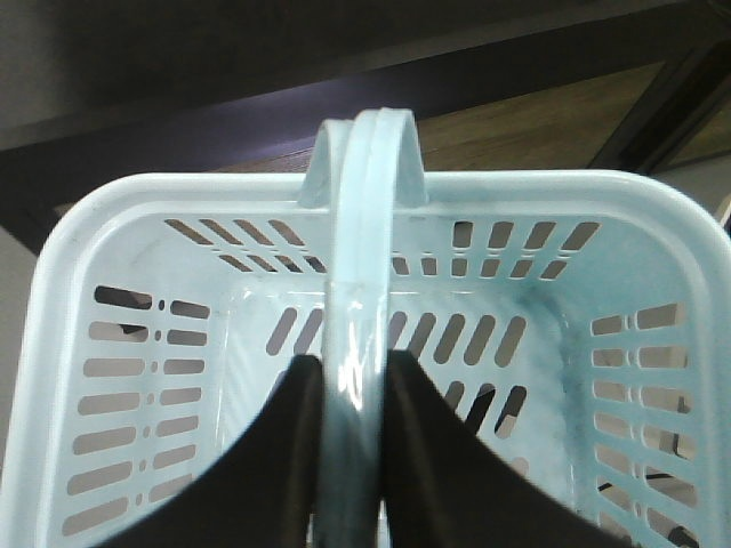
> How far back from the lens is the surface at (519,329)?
32.8 centimetres
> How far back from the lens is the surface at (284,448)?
8.1 centimetres
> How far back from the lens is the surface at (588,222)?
21.6 centimetres
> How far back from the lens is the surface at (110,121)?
57.2 centimetres
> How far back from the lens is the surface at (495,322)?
33.1 centimetres
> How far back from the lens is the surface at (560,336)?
32.6 centimetres
